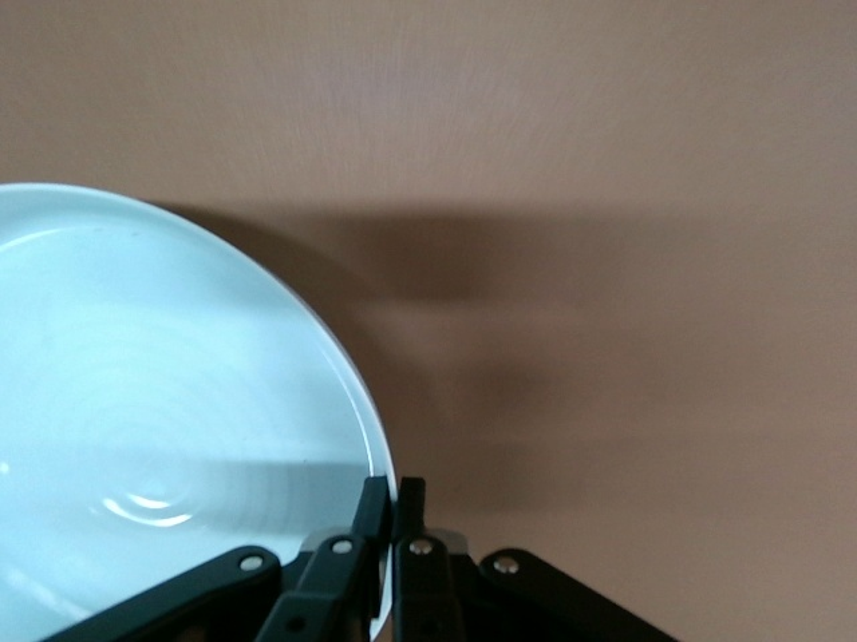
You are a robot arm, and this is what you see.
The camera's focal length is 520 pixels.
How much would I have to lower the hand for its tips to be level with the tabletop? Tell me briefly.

The drop is 2.7 cm.

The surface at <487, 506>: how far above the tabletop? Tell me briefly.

It's 0.0 cm up.

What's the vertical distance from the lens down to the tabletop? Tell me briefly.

It's 17.1 cm up.

